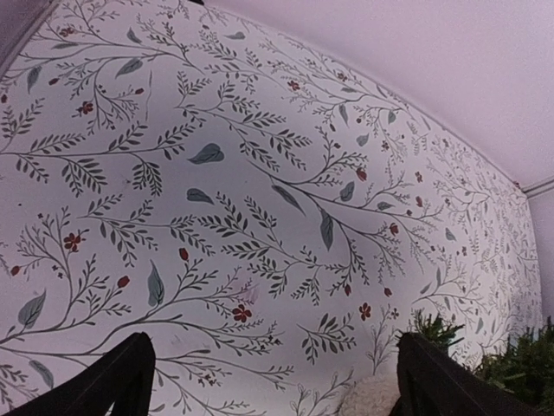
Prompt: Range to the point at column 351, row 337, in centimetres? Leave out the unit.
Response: 25.4

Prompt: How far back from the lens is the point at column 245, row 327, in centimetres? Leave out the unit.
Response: 21.6

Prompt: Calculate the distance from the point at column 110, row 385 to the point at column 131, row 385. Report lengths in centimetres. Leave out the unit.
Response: 1.7

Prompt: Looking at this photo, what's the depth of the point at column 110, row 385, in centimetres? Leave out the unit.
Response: 6.4

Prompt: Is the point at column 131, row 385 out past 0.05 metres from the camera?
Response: yes

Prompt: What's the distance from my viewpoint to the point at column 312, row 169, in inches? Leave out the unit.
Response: 11.5

